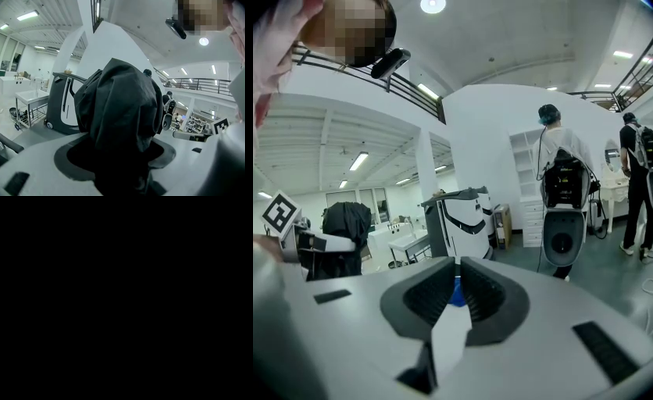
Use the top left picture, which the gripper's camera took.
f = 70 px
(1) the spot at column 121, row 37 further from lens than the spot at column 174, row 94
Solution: No.
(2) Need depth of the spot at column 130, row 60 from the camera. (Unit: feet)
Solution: 8.2 ft.
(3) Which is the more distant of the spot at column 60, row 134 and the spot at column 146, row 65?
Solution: The spot at column 146, row 65.
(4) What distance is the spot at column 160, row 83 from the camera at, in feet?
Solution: 10.6 ft.
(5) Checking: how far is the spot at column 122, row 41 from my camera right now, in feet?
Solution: 7.5 ft.
